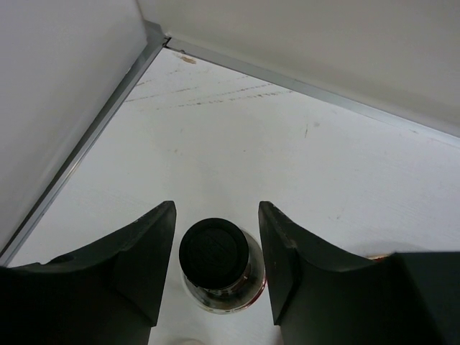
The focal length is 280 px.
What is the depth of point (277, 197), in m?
0.39
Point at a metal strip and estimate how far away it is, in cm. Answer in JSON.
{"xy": [157, 41], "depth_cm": 54.8}
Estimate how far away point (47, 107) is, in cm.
41.9
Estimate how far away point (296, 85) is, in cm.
46.1
